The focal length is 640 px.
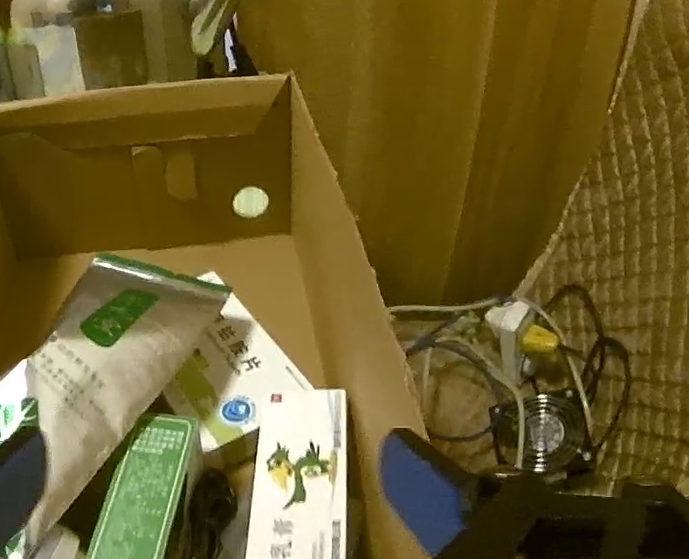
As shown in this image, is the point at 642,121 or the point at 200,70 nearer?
the point at 200,70

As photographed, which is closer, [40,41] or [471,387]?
[40,41]

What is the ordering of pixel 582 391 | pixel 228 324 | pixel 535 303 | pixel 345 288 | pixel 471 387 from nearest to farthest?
pixel 345 288
pixel 228 324
pixel 582 391
pixel 471 387
pixel 535 303

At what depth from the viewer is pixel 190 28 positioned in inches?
20.80

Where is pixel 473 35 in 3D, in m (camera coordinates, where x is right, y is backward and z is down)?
(0.163, -0.738, -0.288)

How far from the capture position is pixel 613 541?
7.5cm

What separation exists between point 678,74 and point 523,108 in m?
0.243

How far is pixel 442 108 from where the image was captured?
79.7 centimetres

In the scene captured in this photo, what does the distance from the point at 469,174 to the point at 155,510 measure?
2.333ft

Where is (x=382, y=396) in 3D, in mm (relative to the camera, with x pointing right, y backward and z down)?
(16, -253, 45)

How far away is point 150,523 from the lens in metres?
0.248

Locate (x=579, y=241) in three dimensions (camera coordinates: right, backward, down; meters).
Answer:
(0.303, -0.802, -0.048)

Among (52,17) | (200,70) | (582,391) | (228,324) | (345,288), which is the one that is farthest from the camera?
(582,391)

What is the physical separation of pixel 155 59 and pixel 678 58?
1.740ft

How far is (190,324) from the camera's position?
1.060 feet

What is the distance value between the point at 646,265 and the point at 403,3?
39.5 cm

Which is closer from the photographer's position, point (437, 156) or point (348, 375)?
point (348, 375)

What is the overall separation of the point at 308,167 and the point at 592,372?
541mm

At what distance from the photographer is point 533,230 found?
966 millimetres

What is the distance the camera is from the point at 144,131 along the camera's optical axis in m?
0.402

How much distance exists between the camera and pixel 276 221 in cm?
48.0

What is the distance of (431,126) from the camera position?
814 mm

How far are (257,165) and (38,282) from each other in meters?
0.177
